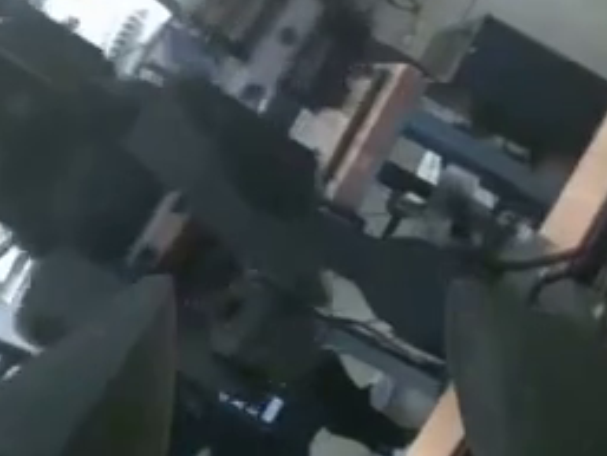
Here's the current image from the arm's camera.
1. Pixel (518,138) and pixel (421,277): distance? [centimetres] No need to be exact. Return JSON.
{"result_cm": 182}
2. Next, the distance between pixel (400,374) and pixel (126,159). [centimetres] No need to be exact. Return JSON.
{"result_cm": 169}
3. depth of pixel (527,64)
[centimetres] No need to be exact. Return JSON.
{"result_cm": 227}
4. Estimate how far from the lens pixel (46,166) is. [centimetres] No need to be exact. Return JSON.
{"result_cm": 25}
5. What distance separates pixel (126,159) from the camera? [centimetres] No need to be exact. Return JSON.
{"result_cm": 24}
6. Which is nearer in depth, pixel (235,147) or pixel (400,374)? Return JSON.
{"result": "pixel (235,147)"}
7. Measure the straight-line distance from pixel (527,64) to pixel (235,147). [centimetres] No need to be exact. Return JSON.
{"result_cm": 221}
